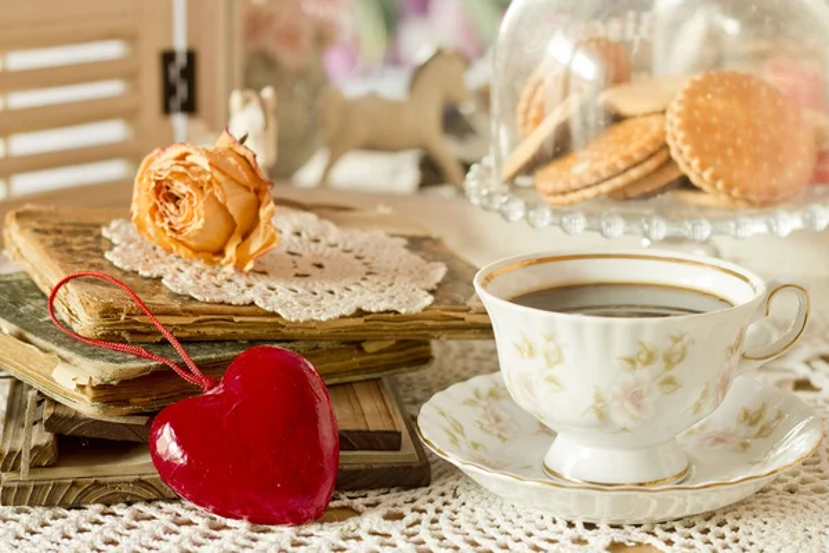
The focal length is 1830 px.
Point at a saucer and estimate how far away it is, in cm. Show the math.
Pixel: (708, 447)
Endpoints: (423, 441), (810, 455)
Size in pixels = √((810 - 423)² + (455 - 441)²) = 387 px
Real size ≈ 14.5 cm
Distance = focal length × real size / size in pixels = 1830 × 14.5 / 387 = 68.6 cm
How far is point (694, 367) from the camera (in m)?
0.64
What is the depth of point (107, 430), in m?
0.67
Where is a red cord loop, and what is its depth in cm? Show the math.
Pixel: (131, 349)
Endpoints: (55, 285), (216, 385)
Size in pixels = √((216 - 55)² + (385 - 285)²) = 190 px
Real size ≈ 6.8 cm
Distance = focal length × real size / size in pixels = 1830 × 6.8 / 190 = 65.5 cm
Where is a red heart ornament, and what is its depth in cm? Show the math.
Pixel: (242, 432)
Endpoints: (54, 288), (330, 498)
Size in pixels = √((330 - 54)² + (498 - 288)²) = 347 px
Real size ≈ 12.1 cm
Distance = focal length × real size / size in pixels = 1830 × 12.1 / 347 = 63.8 cm
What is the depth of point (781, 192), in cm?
84.9
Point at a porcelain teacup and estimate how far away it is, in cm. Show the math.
Pixel: (626, 358)
Endpoints: (502, 372), (800, 333)
Size in pixels = √((800 - 502)² + (372 - 333)²) = 301 px
Real size ≈ 10.6 cm
Distance = focal length × real size / size in pixels = 1830 × 10.6 / 301 = 64.4 cm
